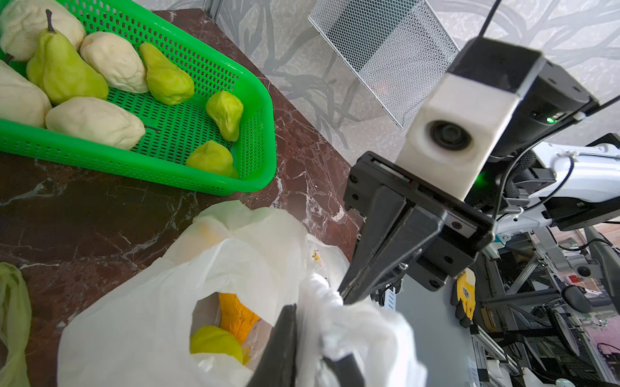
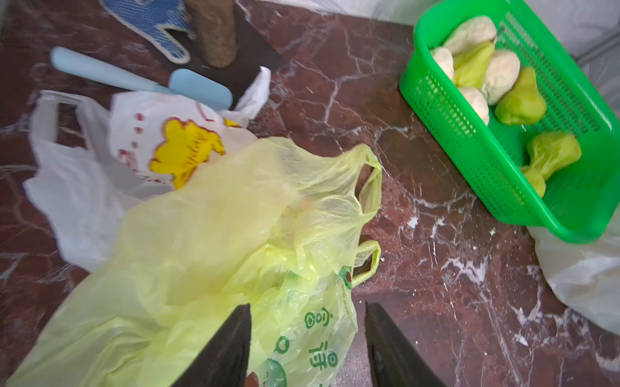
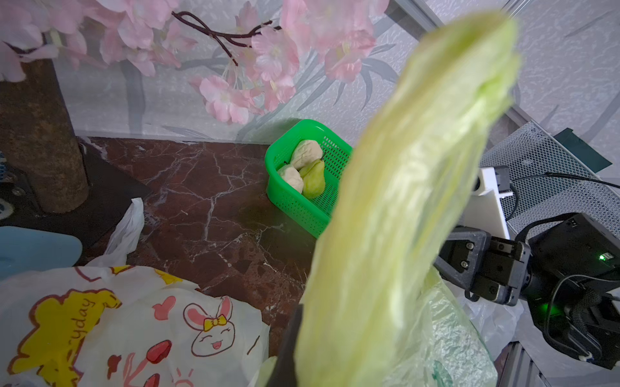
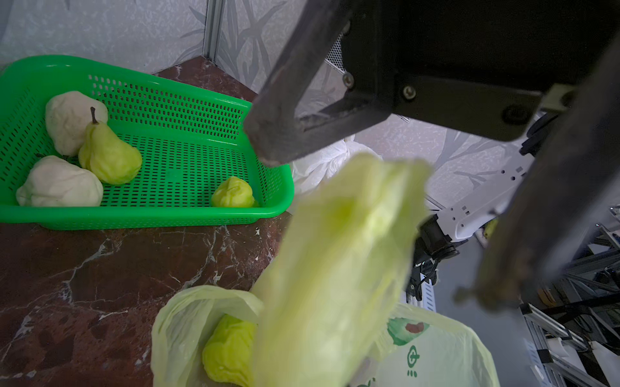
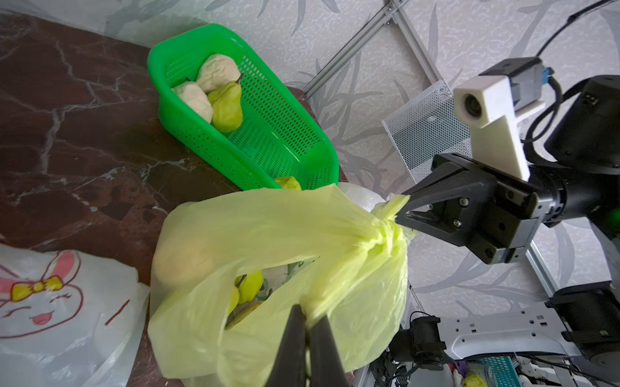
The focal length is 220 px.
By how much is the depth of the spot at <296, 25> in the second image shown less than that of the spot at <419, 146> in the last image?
25.8 cm
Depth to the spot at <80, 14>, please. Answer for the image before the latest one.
36.4 cm
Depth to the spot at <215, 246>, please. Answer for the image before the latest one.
37.3 cm
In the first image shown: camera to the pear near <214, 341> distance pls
24.1 cm
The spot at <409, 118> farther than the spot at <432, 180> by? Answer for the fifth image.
41.9 cm
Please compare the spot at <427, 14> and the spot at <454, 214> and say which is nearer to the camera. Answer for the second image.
The spot at <427, 14>
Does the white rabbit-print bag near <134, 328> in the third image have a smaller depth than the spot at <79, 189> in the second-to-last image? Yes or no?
Yes
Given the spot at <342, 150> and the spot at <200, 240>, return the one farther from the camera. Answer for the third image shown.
The spot at <342, 150>
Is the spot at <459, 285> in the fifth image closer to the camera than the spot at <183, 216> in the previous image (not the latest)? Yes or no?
No
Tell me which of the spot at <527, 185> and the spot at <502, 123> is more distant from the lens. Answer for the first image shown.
The spot at <527, 185>
